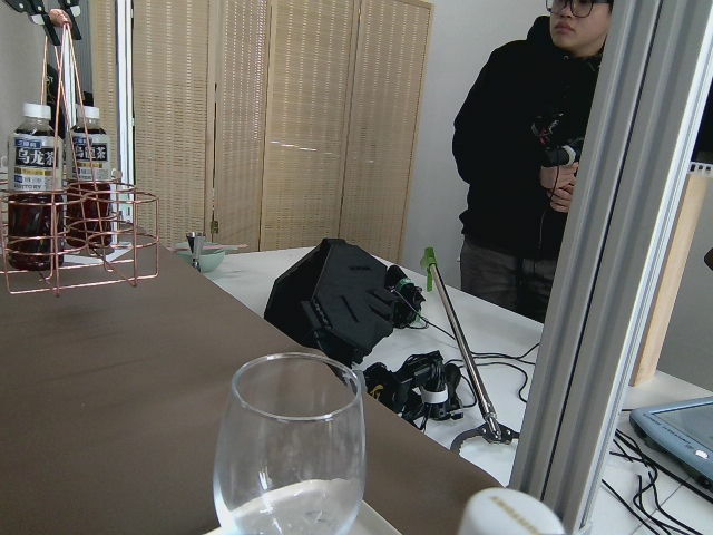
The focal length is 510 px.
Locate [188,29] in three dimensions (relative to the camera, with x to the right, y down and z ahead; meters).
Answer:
(-0.551, -0.770, 1.676)

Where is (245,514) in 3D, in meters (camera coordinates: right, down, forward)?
(-0.052, 0.115, 0.238)

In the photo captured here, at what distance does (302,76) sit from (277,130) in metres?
0.25

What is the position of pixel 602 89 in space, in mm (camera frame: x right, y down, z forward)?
(170, -123, 359)

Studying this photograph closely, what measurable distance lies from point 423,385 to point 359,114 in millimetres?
1864

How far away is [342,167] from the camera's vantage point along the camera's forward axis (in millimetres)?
2387

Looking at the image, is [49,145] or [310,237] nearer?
[49,145]

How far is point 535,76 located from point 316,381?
4.064 ft

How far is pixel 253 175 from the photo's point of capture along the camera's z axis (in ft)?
6.98

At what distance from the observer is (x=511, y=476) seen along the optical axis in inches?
17.51

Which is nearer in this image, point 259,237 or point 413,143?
point 259,237

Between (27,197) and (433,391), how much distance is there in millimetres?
643

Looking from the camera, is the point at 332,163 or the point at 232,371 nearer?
the point at 232,371

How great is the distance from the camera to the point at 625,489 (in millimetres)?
678

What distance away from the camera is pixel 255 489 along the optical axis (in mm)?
233

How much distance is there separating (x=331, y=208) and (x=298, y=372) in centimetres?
215.8

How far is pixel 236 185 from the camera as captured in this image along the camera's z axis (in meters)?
2.01

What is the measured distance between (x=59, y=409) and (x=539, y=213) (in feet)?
3.90

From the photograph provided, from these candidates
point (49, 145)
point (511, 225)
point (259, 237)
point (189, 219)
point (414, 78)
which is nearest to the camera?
point (49, 145)

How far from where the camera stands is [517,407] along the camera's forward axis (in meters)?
0.84

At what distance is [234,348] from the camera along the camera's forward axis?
2.348ft

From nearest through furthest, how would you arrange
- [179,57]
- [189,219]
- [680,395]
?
[680,395]
[179,57]
[189,219]

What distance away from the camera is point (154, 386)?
60.5cm
